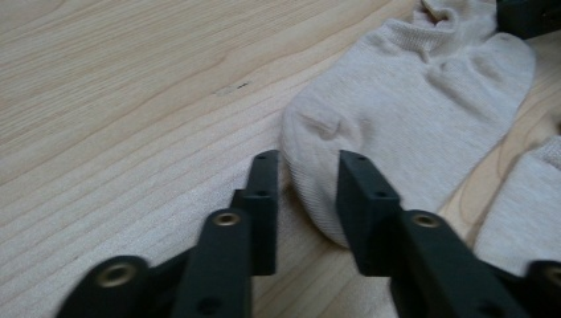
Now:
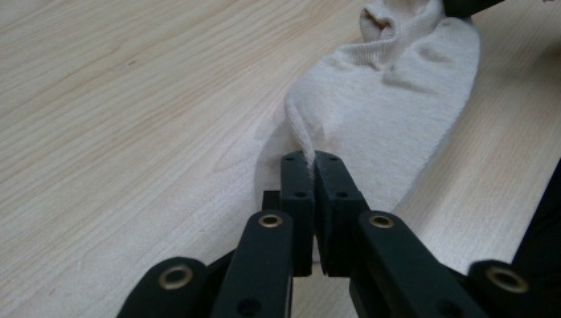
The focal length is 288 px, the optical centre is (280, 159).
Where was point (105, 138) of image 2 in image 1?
[209, 209]
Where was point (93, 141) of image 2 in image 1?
[191, 211]
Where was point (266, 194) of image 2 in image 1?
on the gripper
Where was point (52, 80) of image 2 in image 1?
[133, 98]
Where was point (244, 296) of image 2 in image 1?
on the gripper
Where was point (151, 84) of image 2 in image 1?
[272, 124]
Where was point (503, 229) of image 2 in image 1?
out of view
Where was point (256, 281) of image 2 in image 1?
on the gripper
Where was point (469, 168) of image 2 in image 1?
out of view
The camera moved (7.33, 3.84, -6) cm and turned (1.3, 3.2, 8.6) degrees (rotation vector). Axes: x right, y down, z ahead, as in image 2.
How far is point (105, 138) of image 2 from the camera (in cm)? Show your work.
Same point in image 1: (209, 209)
Lens distortion: small
Without the rotation = (209, 209) rotated by (-1.3, -3.2, -8.6) degrees = (200, 228)
Shift in x = 200 − 105 = 95 px
Pixels from centre = 200 − 280 = -80 px
Depth = (focal length × move right − pixels from centre × move ahead) / shift = (288 × 7.33 − (-80) × (-6)) / 95 = (2111.04 − 480) / 95 = 1631.04 / 95 = 17.2 cm
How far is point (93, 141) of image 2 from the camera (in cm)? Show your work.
Same point in image 1: (191, 211)
Lens distortion: small
Without the rotation = (191, 211) rotated by (-1.3, -3.2, -8.6) degrees = (182, 233)
Shift in y = 233 − 141 = 92 px
Pixels from centre = 233 − 159 = 74 px
Depth = (focal length × move down − pixels from centre × move ahead) / shift = (288 × 3.84 − 74 × (-6)) / 92 = (1105.92 − (-444)) / 92 = 1549.92 / 92 = 16.8 cm
